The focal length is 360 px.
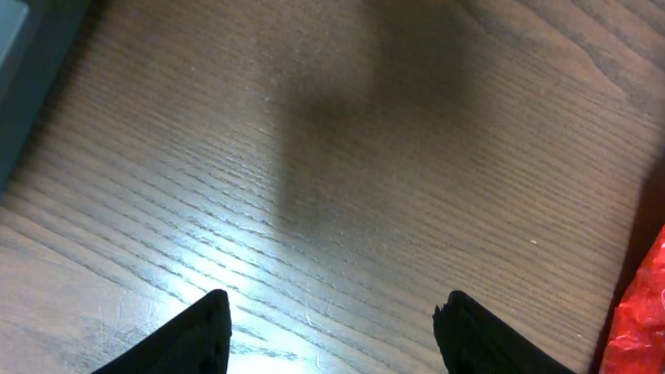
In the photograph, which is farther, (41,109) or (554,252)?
(554,252)

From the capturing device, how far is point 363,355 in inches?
7.26

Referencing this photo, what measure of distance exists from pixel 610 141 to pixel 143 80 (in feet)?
0.754

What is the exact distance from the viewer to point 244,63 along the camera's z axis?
0.544 ft

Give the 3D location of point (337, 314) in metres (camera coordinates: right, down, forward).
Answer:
(0.002, 0.063, 0.181)

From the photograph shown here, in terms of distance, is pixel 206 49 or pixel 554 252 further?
pixel 554 252

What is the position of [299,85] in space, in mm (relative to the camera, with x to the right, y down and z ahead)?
(-15, -47, 169)

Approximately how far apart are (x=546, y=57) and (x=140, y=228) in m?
0.212

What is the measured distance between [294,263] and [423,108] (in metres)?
0.097

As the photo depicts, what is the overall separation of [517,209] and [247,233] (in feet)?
0.442

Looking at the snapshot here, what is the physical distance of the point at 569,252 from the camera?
0.188m

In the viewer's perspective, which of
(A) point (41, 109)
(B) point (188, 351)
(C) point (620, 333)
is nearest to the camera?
(B) point (188, 351)

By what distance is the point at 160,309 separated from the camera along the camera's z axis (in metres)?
0.174

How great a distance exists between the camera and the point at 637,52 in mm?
180

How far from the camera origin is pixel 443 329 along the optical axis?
0.310 feet

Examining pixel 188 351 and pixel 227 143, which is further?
pixel 227 143

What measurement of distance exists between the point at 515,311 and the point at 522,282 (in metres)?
0.016

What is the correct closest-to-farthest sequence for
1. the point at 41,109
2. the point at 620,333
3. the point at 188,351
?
the point at 188,351, the point at 41,109, the point at 620,333

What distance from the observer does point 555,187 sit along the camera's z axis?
18.4cm

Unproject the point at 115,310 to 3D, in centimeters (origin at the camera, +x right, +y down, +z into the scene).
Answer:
(-10.3, 5.9, 17.2)

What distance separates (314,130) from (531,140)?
0.108 meters

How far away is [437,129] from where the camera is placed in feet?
0.577

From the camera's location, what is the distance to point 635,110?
18.3cm
